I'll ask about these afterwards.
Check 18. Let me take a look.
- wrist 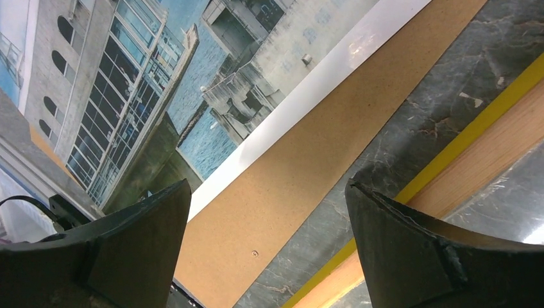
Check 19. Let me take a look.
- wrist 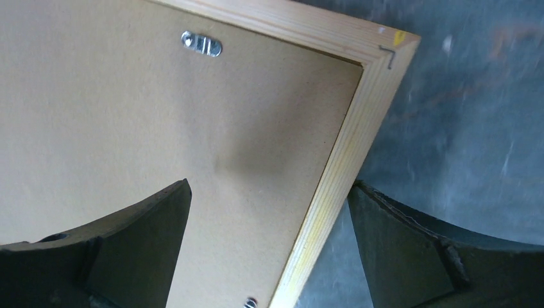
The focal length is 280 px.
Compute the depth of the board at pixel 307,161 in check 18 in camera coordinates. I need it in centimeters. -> 16.1 centimetres
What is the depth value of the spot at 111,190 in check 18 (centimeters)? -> 28.7 centimetres
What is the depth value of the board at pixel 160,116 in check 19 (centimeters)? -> 17.4 centimetres
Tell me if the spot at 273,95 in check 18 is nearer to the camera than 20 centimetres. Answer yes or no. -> Yes
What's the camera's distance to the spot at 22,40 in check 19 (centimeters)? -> 19.1 centimetres
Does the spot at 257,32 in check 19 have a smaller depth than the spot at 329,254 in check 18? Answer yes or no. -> Yes
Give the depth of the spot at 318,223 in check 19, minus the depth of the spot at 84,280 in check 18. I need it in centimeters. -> 9.7 centimetres
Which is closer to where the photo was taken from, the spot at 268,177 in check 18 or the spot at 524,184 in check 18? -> The spot at 524,184 in check 18
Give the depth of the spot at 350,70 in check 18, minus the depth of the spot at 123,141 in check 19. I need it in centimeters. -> -6.0 centimetres
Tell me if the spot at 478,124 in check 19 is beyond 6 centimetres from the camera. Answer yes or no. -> Yes
